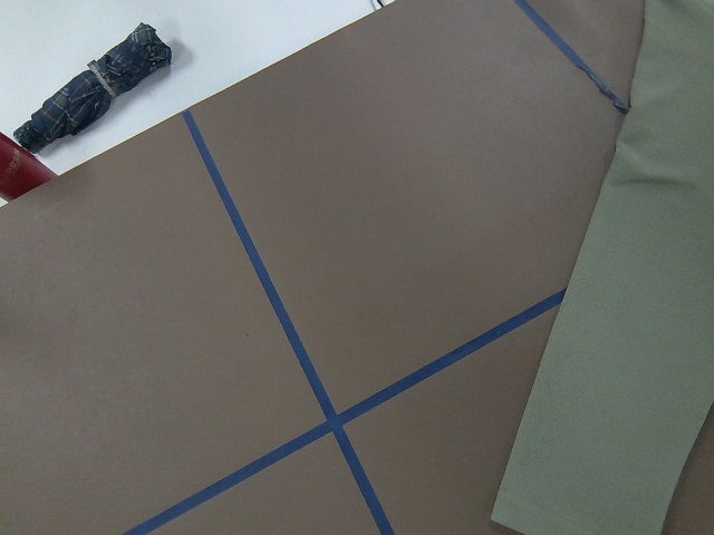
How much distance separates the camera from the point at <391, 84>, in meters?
about 0.582 m

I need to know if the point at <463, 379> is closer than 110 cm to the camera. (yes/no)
yes

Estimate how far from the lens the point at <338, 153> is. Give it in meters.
about 0.561 m

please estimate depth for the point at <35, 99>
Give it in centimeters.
about 77.7 cm

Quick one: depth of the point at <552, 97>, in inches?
about 21.5 in

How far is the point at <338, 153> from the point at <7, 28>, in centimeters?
about 67.5 cm

